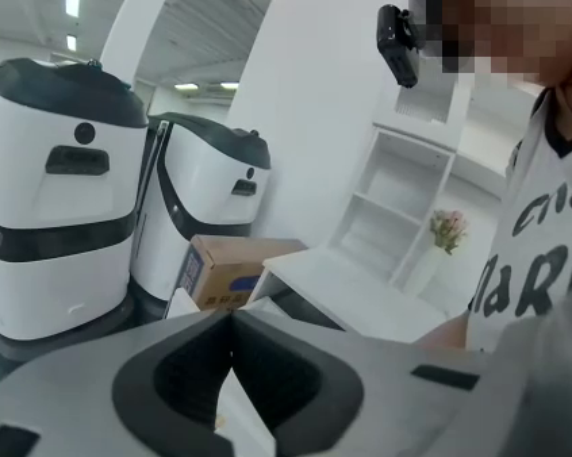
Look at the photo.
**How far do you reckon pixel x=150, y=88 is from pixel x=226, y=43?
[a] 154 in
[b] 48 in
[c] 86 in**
a

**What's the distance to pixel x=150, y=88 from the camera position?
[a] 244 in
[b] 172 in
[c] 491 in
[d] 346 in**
b

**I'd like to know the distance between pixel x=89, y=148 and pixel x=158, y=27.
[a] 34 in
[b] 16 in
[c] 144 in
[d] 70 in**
c

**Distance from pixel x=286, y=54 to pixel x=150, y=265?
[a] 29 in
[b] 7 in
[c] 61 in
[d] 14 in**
c

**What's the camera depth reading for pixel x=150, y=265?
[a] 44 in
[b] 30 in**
b

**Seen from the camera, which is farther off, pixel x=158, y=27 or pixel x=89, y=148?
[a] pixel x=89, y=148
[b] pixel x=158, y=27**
b

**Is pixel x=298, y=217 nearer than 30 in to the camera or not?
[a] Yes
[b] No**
b

